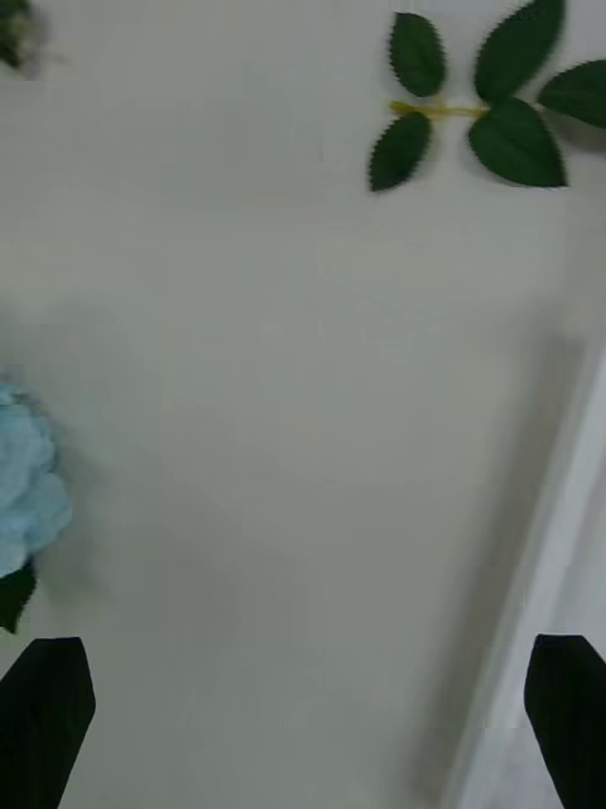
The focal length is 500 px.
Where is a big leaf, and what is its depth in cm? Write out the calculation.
Position in the image: (415, 52)
Endpoints: (389, 54), (443, 54)
Size in pixels = 443 - 389 = 54 px
Real size: about 2.9 cm
Distance = focal length * real size / size in pixels = 500 * 2.9 / 54 = 26.9 cm
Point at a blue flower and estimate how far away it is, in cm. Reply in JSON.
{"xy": [32, 507], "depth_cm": 33.0}
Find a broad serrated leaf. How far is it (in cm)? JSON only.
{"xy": [511, 54], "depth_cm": 25.3}
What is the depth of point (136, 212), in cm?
34.0
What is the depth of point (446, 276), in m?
0.275
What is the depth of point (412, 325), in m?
0.283
